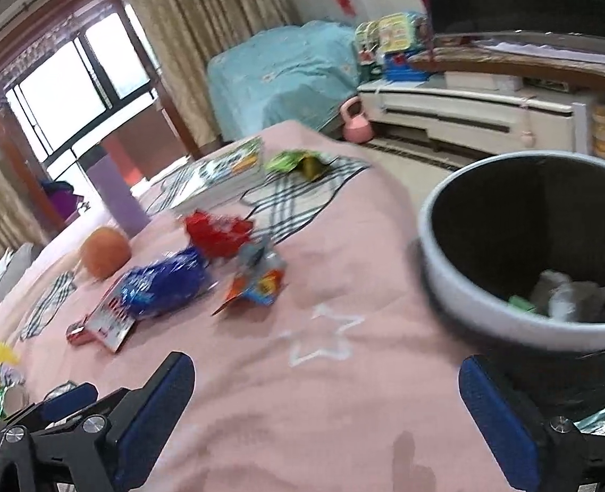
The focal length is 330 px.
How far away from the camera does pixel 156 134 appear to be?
353.0 cm

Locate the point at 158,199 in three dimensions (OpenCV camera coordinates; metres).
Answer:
(-0.330, -0.109, 0.696)

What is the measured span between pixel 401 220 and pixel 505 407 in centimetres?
23.0

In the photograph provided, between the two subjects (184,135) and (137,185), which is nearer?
(184,135)

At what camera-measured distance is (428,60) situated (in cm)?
107.3

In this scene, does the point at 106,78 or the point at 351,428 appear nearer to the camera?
the point at 351,428

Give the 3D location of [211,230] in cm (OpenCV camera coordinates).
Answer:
(-9.3, -1.6, 32.7)

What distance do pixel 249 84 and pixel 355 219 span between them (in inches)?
69.38

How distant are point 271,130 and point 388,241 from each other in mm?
532

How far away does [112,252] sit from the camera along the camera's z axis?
0.48m

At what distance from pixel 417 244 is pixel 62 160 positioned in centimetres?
434.2

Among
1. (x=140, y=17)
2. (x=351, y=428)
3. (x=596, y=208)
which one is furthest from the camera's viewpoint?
(x=140, y=17)

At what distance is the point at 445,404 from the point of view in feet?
0.48

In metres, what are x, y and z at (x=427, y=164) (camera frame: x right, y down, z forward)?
(0.540, -0.361, 1.332)

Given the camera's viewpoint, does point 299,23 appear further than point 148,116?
No

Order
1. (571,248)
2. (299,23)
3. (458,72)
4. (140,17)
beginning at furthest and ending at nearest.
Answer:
1. (299,23)
2. (140,17)
3. (458,72)
4. (571,248)

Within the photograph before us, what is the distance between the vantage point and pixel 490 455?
0.11 metres

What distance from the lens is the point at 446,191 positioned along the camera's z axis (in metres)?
0.24

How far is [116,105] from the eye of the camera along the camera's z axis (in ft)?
10.64

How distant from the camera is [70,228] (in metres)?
1.86

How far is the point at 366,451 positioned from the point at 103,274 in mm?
505

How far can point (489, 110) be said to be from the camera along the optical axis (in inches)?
37.25

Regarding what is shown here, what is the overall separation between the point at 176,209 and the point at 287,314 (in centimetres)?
33.8
